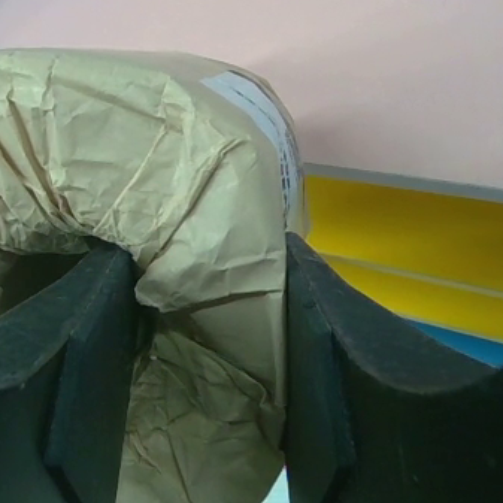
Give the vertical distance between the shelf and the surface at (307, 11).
Its height is 0.000m.
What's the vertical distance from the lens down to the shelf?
It's 0.208m up.
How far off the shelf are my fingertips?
The tips are 0.088m up.
